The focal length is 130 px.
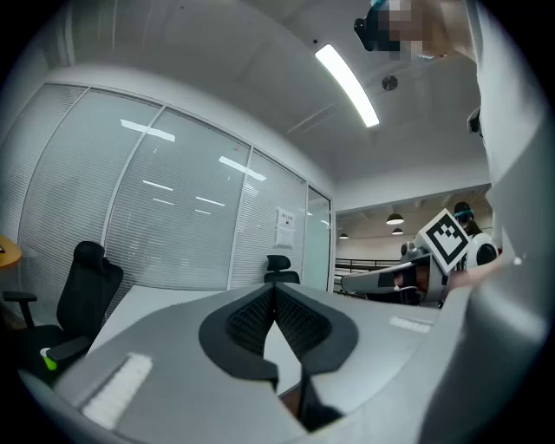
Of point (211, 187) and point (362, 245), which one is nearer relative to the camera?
point (211, 187)

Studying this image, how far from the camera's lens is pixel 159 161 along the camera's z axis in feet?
2.746

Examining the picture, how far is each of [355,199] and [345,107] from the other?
1896mm

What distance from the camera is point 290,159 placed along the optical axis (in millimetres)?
2033

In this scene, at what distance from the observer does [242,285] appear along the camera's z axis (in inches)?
47.82

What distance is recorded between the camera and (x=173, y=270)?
2.759ft

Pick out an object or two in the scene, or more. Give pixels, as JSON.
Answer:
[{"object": "black chair", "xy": [86, 291]}]

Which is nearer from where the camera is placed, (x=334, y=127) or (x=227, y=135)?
(x=227, y=135)

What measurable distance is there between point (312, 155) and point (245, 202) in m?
2.004

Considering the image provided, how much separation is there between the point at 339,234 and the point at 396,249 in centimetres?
286.3

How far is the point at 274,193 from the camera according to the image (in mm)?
1676

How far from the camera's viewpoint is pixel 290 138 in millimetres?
2114

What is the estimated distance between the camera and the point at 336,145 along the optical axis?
108.87 inches

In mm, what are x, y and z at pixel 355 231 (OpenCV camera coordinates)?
(3613, 490, 5444)

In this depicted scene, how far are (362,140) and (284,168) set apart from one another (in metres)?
2.249

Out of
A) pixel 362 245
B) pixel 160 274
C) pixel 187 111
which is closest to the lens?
pixel 160 274

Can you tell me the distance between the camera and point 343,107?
5.582 ft

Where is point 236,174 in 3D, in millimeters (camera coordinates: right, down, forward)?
(-428, -494, 1338)
